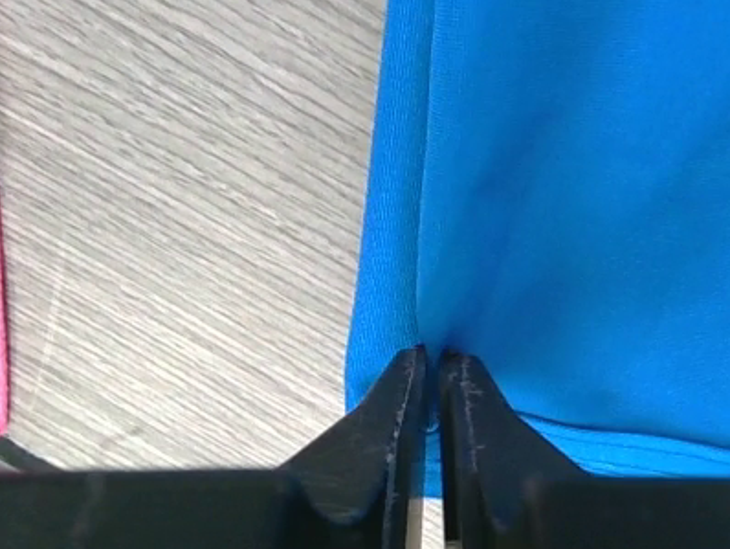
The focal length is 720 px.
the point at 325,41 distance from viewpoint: 14.1 centimetres
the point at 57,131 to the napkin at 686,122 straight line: 13.6 centimetres
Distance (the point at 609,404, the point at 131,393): 12.7 centimetres
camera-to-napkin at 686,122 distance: 12.3 centimetres
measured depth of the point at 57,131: 17.2 centimetres
